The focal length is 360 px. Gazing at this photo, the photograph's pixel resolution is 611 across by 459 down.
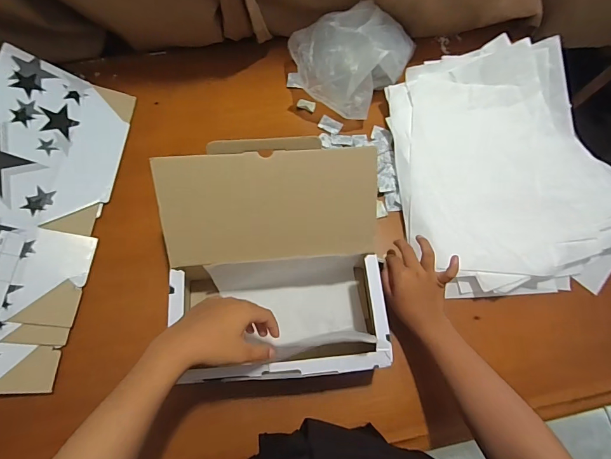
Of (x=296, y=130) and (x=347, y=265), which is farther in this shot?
(x=296, y=130)

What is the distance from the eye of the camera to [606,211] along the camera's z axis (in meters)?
0.584

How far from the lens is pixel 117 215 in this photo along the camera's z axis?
609mm

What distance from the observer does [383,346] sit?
0.454m

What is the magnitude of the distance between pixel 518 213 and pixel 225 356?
516mm

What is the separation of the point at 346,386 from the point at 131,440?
0.309 metres

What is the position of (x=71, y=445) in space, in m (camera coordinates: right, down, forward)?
(-0.200, 0.185, 0.307)

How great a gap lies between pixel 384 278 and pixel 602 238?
0.348 meters

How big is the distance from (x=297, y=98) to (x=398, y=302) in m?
0.425

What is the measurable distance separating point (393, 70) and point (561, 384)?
56.8cm

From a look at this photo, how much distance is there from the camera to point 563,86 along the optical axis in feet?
1.999

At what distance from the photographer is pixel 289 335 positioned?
556 mm

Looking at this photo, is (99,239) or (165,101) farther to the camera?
(165,101)

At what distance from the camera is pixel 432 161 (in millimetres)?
620

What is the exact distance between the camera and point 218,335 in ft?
1.209

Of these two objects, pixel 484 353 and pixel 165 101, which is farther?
pixel 165 101

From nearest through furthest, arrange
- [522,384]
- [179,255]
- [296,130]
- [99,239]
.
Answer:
[179,255] < [522,384] < [99,239] < [296,130]

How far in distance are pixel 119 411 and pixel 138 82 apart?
598mm

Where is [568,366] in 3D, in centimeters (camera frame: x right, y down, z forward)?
(40.1, 20.9, 54.7)

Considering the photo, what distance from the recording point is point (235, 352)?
0.376 metres

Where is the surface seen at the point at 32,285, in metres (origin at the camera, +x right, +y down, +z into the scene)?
(-0.407, 0.084, 0.535)

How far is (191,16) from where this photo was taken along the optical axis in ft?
1.982

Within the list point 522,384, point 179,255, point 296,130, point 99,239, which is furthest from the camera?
point 296,130
